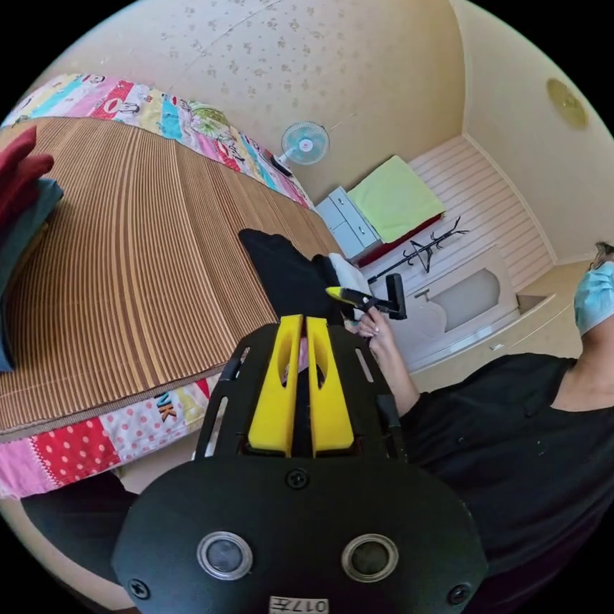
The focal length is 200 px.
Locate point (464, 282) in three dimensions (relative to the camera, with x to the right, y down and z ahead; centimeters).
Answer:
(200.5, -34.3, 209.7)

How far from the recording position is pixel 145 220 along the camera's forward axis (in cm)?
32.8

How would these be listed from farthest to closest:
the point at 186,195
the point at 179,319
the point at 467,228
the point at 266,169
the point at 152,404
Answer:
1. the point at 467,228
2. the point at 266,169
3. the point at 186,195
4. the point at 179,319
5. the point at 152,404

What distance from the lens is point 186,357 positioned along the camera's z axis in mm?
294

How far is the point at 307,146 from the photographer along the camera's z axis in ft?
4.26

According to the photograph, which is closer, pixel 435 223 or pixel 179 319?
pixel 179 319

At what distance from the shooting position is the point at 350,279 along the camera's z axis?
0.94m

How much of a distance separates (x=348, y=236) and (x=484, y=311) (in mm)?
2018

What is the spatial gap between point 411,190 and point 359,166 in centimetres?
70.0

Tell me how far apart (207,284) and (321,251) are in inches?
30.99

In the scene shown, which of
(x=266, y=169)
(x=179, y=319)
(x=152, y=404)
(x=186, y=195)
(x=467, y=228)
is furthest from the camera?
(x=467, y=228)

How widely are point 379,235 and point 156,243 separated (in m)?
2.38

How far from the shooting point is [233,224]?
0.58 meters

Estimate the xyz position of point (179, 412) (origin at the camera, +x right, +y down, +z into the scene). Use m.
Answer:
(-0.202, 0.161, 0.251)

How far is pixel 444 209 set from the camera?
1893 mm

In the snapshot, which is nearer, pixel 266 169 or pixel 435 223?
pixel 266 169

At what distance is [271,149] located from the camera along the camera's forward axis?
1.45 m

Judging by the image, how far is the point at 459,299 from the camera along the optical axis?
2147 mm

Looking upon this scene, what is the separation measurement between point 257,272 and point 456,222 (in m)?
2.78

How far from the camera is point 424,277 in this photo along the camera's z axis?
7.626 ft

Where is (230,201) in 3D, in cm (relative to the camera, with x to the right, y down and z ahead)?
(-26.8, -37.4, 63.2)

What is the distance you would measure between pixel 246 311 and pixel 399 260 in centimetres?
248.7

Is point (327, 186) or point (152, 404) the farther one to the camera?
point (327, 186)
